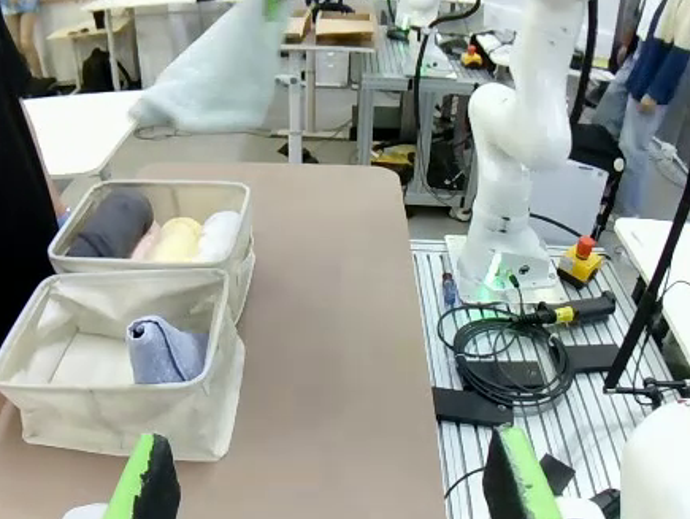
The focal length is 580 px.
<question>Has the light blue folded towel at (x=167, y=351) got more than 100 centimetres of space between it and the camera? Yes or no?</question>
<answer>No</answer>
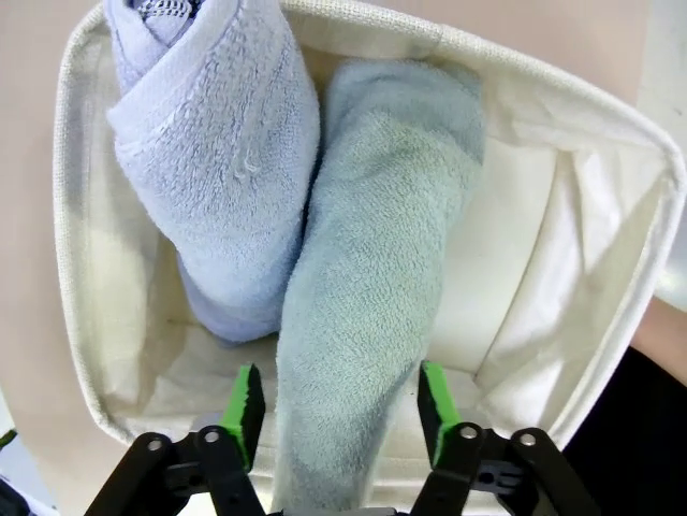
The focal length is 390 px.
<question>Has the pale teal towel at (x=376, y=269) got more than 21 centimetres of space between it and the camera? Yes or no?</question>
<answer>No</answer>
